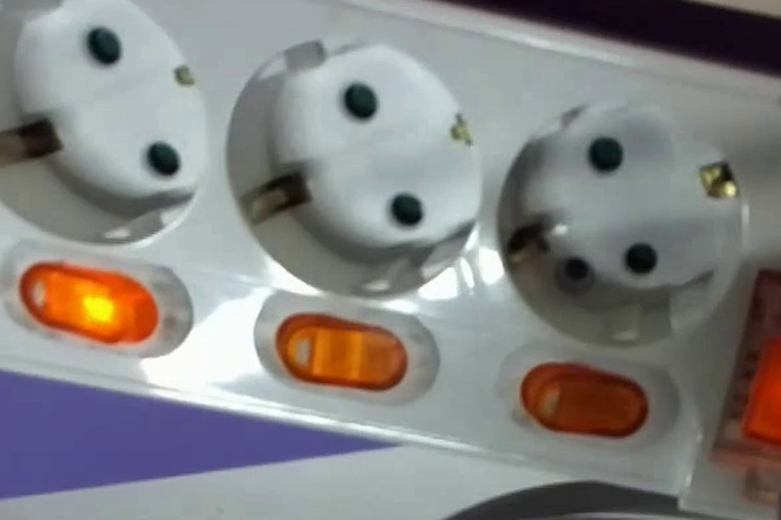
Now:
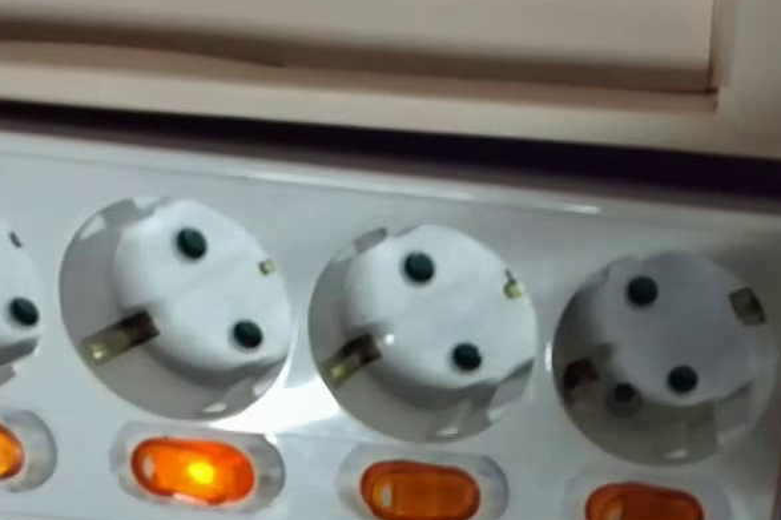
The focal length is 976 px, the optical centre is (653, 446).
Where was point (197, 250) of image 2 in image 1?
[110, 55]
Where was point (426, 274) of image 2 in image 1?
[368, 110]
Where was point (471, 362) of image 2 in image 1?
[411, 217]
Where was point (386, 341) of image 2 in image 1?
[318, 182]
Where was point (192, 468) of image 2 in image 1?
[88, 301]
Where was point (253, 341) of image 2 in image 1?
[169, 167]
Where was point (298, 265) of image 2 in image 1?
[218, 76]
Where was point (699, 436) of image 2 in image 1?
[652, 319]
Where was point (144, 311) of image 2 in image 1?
[46, 120]
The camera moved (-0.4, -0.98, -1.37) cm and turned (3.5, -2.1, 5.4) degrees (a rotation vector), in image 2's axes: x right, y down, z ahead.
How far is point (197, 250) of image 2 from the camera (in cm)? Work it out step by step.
Same point in image 1: (110, 55)
Lens distortion: small
Without the rotation = (110, 55) rotated by (-3.5, 2.1, -5.4) degrees = (136, 178)
Shift in y = 178 − 250 = -72 px
Pixels from centre = 178 − 446 = -268 px
Depth = (focal length × move down − pixels from centre × move ahead) ÷ shift = (976 × (-0.98) − (-268) × (-1.37)) ÷ (-72) = (-956.48 − 367.16) ÷ (-72) = -1323.64 ÷ (-72) = 18.4 cm
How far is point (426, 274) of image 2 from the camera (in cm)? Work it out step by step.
Same point in image 1: (368, 110)
Lens distortion: small
Without the rotation = (368, 110) rotated by (-3.5, 2.1, -5.4) degrees = (384, 204)
Shift in y = 204 − 274 = -70 px
Pixels from centre = 204 − 446 = -242 px
Depth = (focal length × move down − pixels from centre × move ahead) ÷ shift = (976 × (-0.98) − (-242) × (-1.37)) ÷ (-70) = (-956.48 − 331.54) ÷ (-70) = -1288.02 ÷ (-70) = 18.4 cm
